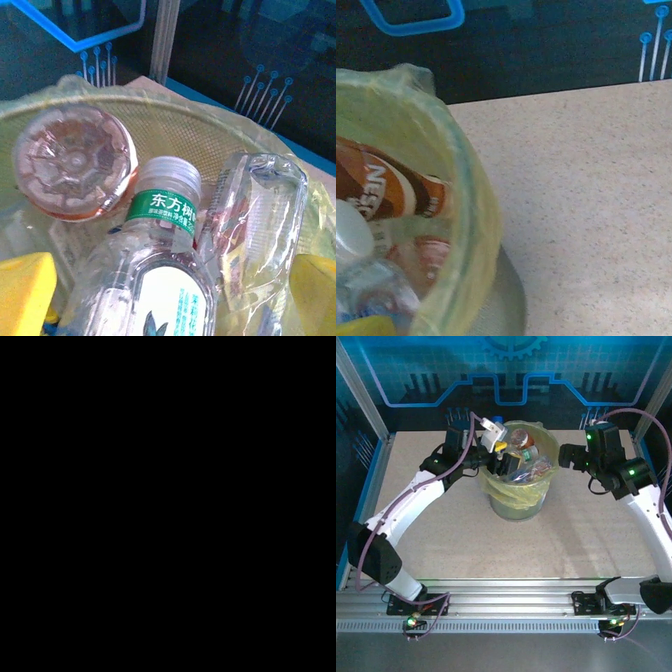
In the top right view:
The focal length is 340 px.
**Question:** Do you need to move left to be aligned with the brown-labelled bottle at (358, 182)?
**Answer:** yes

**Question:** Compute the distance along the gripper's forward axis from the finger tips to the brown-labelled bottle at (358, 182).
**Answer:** 5.0 in

